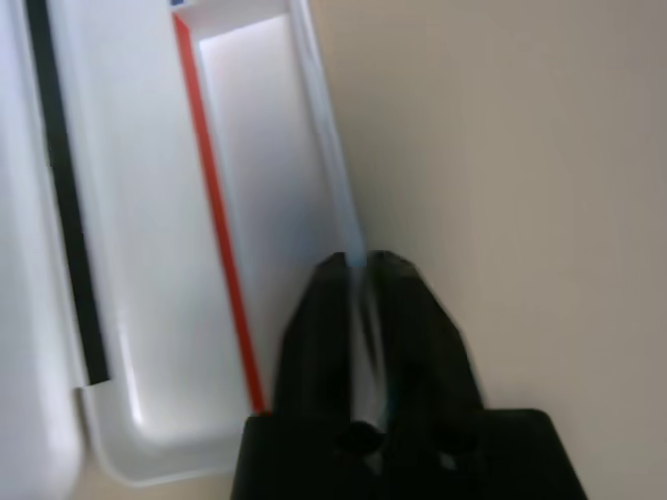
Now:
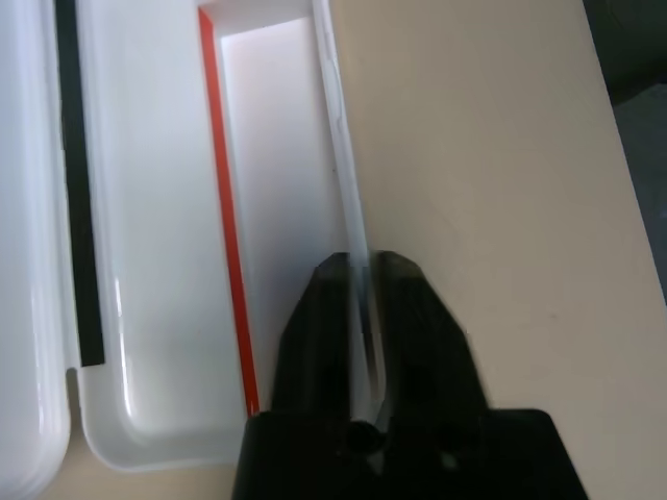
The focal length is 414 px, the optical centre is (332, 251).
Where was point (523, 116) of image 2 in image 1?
out of view
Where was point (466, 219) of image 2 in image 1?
out of view
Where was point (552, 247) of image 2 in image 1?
out of view
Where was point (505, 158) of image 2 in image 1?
out of view
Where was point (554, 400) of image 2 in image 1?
out of view
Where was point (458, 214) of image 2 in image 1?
out of view
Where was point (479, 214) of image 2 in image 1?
out of view
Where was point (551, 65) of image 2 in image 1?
out of view
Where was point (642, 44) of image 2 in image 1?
out of view
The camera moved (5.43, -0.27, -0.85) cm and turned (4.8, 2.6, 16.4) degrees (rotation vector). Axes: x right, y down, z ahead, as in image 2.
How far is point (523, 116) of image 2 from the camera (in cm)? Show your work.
In image 1: out of view, so can't triangulate
Estimated depth ~ 13.3 cm
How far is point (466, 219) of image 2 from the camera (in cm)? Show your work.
In image 1: out of view, so can't triangulate
Estimated depth ~ 13.0 cm
